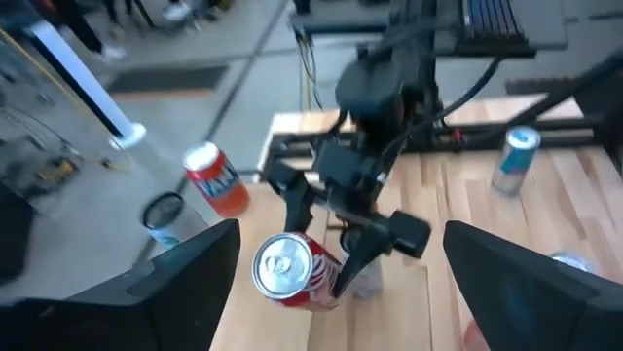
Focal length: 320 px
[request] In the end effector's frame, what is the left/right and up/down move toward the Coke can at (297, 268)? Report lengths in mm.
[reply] left by 24 millimetres, then down by 99 millimetres
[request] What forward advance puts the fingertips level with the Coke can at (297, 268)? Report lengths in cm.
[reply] approx. 11.6 centimetres
